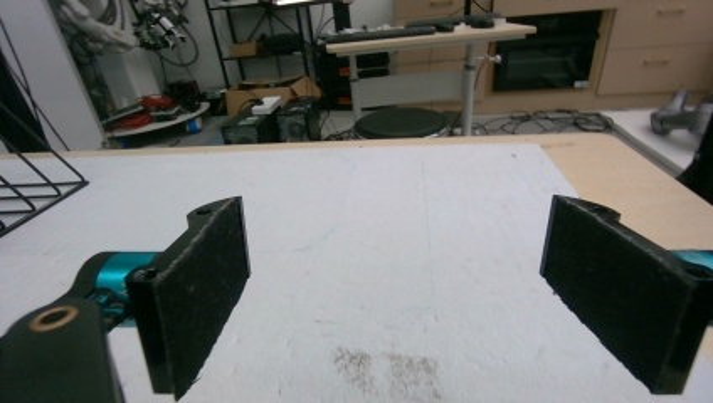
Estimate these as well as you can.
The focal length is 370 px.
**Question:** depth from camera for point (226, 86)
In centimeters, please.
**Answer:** Close to 307.8 cm.

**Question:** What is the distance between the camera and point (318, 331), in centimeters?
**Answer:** The camera is 20.0 cm from point (318, 331).

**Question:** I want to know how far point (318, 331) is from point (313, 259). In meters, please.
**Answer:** Estimated: 0.064 m.

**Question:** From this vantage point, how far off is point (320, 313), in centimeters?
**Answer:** 21.1 cm, roughly.

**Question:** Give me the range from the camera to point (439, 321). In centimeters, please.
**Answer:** Maybe 19.9 cm.

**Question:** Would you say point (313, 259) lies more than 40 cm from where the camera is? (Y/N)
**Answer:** N.

